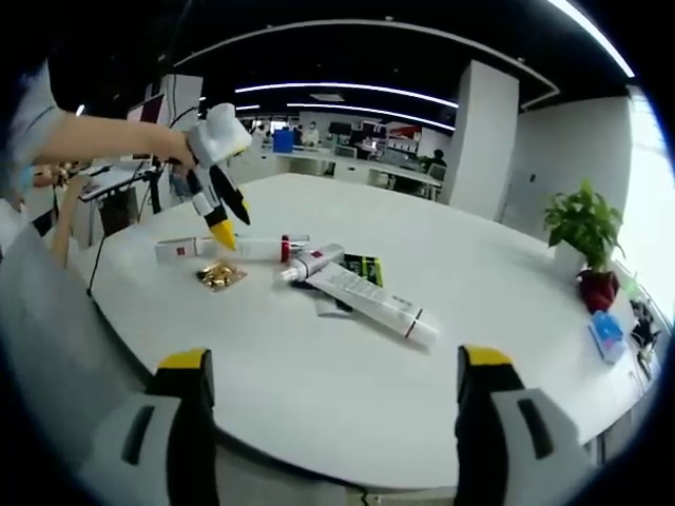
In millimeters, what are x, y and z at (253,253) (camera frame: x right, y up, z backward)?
(-133, -2, -347)

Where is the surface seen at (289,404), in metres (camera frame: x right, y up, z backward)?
(-0.040, -0.135, -0.160)

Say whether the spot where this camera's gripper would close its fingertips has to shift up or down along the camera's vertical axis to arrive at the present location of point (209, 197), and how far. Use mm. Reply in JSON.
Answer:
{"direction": "up", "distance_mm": 129}

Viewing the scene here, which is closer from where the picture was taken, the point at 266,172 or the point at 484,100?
the point at 484,100

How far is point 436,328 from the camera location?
0.761 feet

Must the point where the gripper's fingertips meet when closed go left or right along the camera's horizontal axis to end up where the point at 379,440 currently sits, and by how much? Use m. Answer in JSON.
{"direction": "right", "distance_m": 0.026}

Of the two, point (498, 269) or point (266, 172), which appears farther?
point (266, 172)

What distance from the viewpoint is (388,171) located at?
2.31m

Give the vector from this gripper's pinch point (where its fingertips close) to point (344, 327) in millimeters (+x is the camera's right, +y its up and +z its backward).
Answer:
(0, -35, -130)

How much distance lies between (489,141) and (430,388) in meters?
2.75

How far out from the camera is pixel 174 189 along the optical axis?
9.123 ft

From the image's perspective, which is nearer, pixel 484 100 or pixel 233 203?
pixel 233 203

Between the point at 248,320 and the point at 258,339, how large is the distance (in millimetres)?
33

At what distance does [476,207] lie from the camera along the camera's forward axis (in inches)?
89.77

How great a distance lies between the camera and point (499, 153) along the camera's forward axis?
1865mm

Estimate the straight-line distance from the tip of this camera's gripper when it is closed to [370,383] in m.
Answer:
0.10

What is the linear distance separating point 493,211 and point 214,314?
2.96m

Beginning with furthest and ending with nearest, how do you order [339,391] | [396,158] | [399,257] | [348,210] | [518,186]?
1. [396,158]
2. [518,186]
3. [348,210]
4. [399,257]
5. [339,391]

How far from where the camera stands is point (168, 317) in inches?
8.36

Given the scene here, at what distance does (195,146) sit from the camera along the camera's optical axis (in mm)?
222

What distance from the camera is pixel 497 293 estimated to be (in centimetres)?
35.7

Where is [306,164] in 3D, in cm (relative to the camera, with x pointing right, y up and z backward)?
(-44.6, 135.5, -324.1)

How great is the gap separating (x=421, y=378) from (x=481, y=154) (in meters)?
2.69

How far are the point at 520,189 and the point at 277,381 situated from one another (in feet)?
10.68

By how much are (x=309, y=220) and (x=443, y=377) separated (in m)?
0.46

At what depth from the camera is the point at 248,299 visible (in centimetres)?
27.4

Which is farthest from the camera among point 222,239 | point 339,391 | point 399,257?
point 399,257
